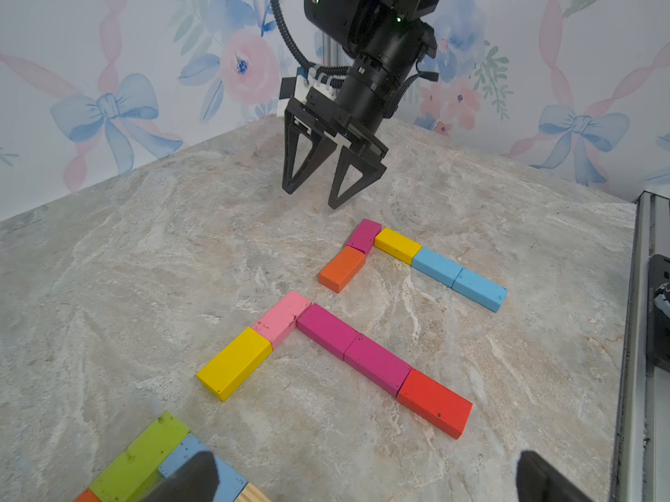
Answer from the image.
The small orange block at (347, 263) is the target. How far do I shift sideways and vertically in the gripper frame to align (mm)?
In the gripper's own frame, pointing the fingers straight at the small orange block at (347, 263) calls for a shift of 24 mm left and 62 mm down.

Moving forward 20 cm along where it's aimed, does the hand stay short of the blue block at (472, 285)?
Yes

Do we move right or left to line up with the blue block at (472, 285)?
For the blue block at (472, 285), it's right.

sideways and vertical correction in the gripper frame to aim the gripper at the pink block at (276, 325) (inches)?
To line the gripper up with the pink block at (276, 325) in its own frame, it should move 3.6 in left and 3.4 in down.

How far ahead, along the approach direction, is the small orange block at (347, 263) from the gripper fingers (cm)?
The small orange block at (347, 263): 28.6 cm.

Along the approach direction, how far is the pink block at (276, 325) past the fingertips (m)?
0.199 m more.

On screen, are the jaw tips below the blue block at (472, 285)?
Yes.

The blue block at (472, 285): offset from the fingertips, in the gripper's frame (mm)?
In the end effector's frame, the offset from the fingertips to the blue block at (472, 285) is 124 mm right, 81 mm down and 269 mm forward.

